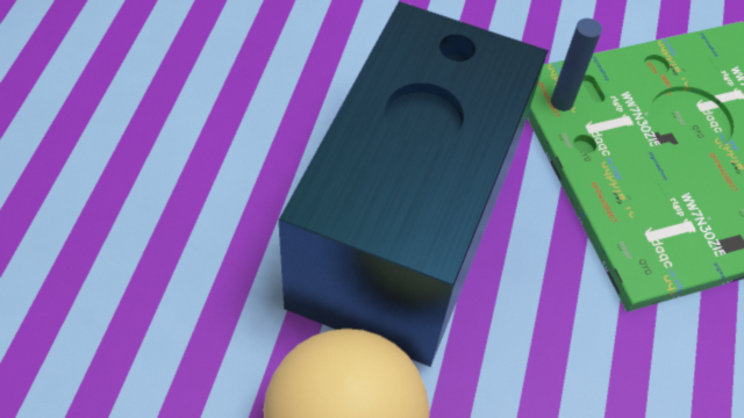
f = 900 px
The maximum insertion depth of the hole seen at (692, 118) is 0.004 m.
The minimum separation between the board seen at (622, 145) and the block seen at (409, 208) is 0.013 m.
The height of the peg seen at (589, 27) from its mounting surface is 0.049 m.
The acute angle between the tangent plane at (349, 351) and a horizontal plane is 24 degrees.
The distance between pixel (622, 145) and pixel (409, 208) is 0.141 m.
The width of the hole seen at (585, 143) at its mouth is 0.010 m.
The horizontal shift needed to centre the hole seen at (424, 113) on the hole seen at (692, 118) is 0.141 m.
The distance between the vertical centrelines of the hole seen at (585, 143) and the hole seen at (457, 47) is 0.066 m.
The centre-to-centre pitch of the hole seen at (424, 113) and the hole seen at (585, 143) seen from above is 0.087 m.
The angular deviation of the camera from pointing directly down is 33 degrees.
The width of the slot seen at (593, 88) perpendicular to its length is 0.007 m.
